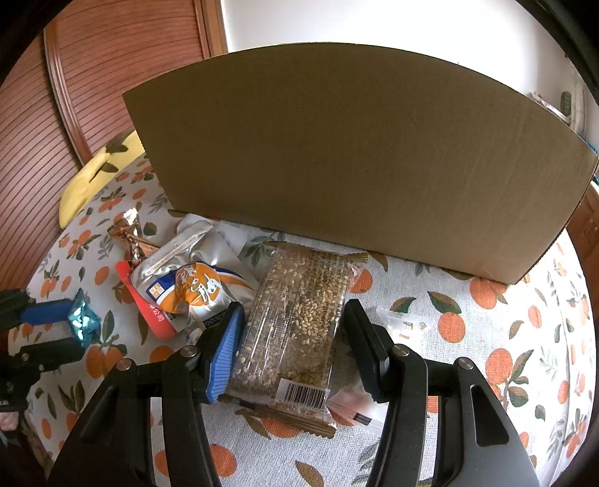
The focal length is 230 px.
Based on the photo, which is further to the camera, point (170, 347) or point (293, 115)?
point (170, 347)

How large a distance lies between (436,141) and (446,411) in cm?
10.2

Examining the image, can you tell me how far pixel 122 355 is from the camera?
0.355 feet

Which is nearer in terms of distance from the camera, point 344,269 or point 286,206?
point 344,269

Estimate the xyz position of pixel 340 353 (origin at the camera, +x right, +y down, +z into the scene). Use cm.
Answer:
(2.4, 5.4, 10.7)

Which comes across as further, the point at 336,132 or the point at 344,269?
the point at 344,269

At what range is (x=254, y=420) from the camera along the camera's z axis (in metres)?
0.088

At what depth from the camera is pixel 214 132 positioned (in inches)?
4.33

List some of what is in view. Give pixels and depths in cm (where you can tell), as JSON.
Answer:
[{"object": "cardboard box", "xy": [359, 157], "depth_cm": 9.7}, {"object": "copper foil packet", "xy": [131, 232], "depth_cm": 15.4}, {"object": "wooden slatted wall", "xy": [93, 75]}]

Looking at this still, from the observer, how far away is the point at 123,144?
0.424 m

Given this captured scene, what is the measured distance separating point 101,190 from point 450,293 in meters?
0.436

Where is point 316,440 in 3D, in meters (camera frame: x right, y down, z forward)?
(0.011, 0.090, 0.080)

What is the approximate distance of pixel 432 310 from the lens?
0.116m

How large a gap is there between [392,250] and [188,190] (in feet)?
0.502

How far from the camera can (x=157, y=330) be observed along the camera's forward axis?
108 mm

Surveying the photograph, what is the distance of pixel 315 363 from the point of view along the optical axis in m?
0.087

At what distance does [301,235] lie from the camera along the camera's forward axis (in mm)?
159

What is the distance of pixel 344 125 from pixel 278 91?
0.032 meters
